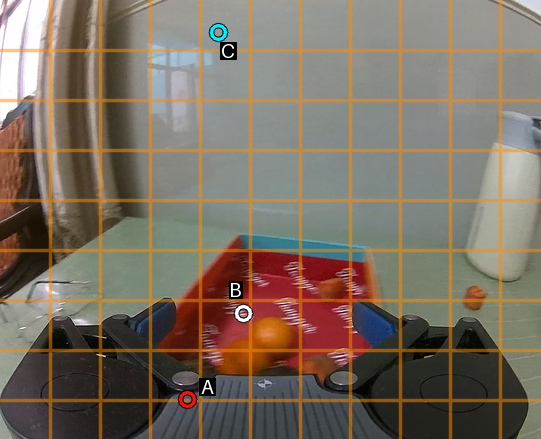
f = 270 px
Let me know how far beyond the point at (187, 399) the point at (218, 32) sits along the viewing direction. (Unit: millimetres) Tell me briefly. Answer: by 379 millimeters
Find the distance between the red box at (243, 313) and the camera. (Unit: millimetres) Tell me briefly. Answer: 281 millimeters, roughly.
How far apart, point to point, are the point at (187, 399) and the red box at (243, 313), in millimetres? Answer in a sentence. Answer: The distance is about 240 millimeters.
